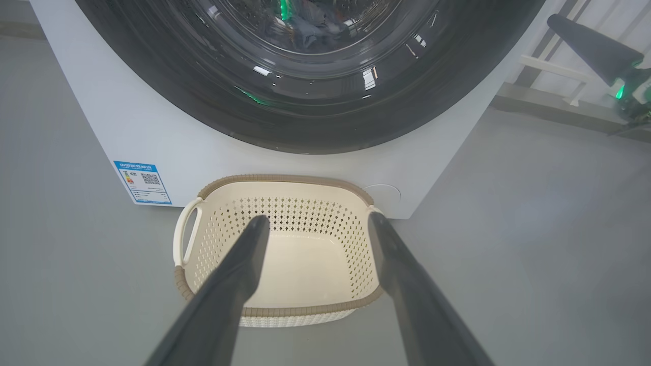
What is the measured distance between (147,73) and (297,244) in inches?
14.19

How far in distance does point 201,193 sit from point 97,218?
0.26m

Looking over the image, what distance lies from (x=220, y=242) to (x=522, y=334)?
559mm

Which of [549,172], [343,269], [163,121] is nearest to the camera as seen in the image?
[163,121]

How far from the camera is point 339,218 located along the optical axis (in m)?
0.47

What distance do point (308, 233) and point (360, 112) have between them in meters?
0.28

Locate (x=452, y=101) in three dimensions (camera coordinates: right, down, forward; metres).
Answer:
(0.156, -0.093, 0.299)

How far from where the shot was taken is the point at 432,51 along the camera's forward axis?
0.896 feet

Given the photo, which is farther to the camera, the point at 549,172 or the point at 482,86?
the point at 549,172

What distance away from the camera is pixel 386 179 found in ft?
1.49

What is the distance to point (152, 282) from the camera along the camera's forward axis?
38.6 cm

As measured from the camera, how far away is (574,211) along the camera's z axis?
2.349 ft

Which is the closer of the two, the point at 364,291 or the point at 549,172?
the point at 364,291

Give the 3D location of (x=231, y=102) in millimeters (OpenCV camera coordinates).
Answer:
(-113, -90, 296)

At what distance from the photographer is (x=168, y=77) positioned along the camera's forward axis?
0.27m

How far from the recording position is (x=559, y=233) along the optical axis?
63.2cm

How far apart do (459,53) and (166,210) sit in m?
0.55

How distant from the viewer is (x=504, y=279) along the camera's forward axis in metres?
0.50

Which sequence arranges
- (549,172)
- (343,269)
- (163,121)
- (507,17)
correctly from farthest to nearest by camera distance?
(549,172) > (343,269) > (163,121) > (507,17)

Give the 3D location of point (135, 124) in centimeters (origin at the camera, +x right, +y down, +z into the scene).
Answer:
(-26.6, -7.4, 33.6)

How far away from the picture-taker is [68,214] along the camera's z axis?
0.43 meters

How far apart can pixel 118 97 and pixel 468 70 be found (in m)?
0.43
